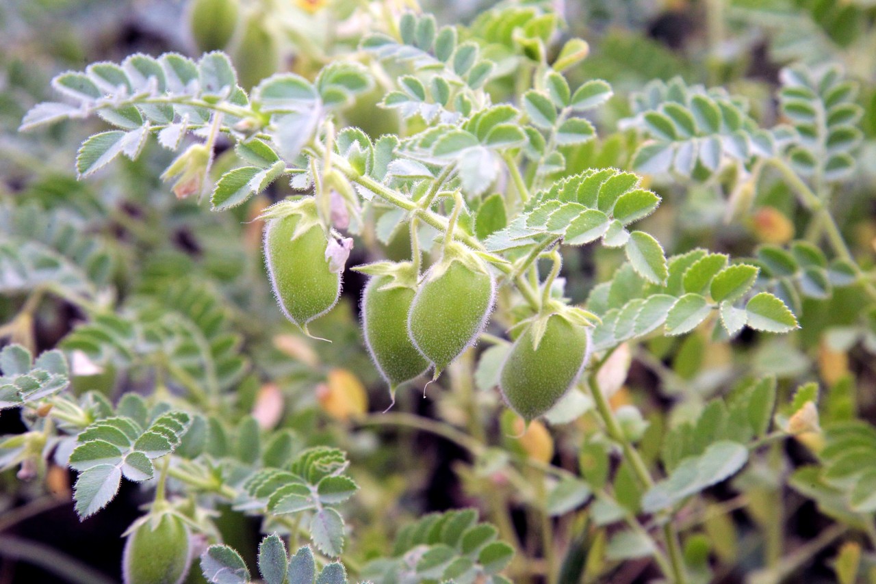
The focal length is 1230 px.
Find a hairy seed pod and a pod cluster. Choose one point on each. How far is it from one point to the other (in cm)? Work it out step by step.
Hairy seed pod: pixel (450, 308), depth ≈ 22.2 cm
Pod cluster: pixel (422, 312), depth ≈ 22.4 cm
Difference across the image ≈ 0.5 cm
Depth difference = 22.4 − 22.2 = 0.2 cm
Distance = √(difference across the image² + depth difference²) = √(0.5² + 0.2²) = 0.5 cm
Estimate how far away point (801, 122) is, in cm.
31.2
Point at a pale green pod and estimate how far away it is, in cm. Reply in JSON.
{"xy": [300, 269], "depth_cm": 22.6}
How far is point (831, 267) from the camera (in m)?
0.297
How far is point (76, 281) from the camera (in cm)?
34.0
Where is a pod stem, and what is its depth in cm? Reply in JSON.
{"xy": [415, 247], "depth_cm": 22.8}
